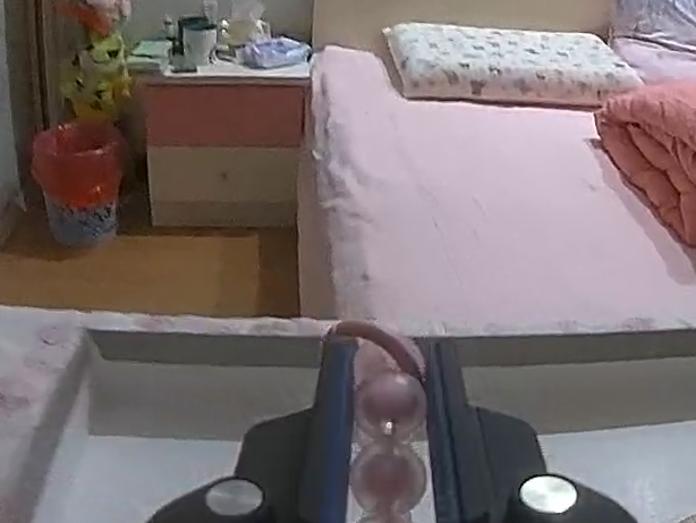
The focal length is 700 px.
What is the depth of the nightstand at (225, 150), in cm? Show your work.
Physical span ≈ 46.3 cm
Edge pixels: (224, 62), (226, 226)
Apparent span = √((226 − 224)² + (226 − 62)²) = 164 px
Depth = focal length × physical span / apparent span = 700 × 46.3 / 164 = 197.6 cm
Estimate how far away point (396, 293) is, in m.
0.955
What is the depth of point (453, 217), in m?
1.176
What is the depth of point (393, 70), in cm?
191.5
